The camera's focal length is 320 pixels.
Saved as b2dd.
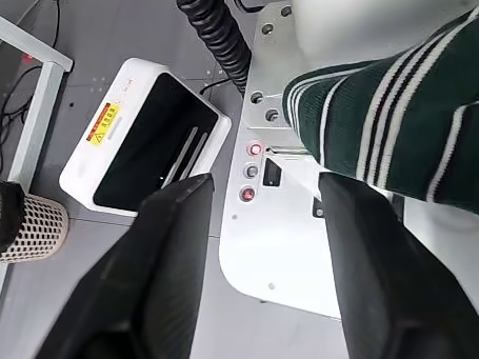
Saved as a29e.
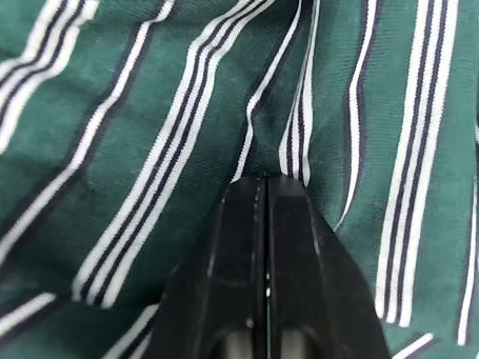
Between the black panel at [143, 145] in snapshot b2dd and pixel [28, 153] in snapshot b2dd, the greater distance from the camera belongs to pixel [28, 153] in snapshot b2dd.
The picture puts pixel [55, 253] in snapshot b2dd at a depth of 110.1 centimeters.
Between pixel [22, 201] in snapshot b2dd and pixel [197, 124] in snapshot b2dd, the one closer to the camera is pixel [197, 124] in snapshot b2dd.
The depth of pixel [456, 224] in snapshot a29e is 8.8 centimeters.
